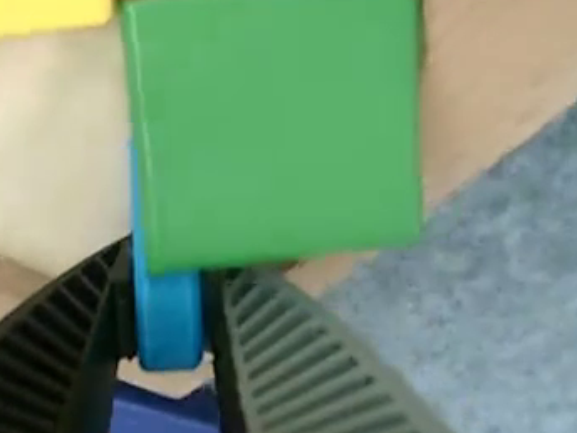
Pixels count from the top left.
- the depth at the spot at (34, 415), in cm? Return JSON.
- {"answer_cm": 8.9}
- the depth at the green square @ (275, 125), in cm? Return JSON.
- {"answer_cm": 9.5}
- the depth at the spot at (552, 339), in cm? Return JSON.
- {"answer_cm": 17.7}
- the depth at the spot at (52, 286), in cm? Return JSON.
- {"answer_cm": 10.7}
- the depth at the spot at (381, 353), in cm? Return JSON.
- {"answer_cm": 16.7}
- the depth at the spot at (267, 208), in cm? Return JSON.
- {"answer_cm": 10.0}
